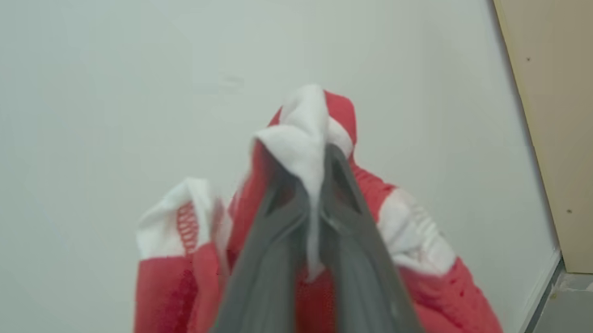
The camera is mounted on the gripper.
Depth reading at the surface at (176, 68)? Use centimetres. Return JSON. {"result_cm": 39.7}
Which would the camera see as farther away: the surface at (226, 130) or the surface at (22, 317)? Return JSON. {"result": "surface at (226, 130)"}
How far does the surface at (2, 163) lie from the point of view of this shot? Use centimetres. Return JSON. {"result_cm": 30.4}
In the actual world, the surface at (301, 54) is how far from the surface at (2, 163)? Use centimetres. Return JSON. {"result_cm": 34.6}
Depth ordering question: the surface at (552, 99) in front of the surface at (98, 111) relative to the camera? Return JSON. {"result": false}
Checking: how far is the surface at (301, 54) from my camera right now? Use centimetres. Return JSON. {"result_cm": 50.5}
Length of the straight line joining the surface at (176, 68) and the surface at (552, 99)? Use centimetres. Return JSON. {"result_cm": 85.1}
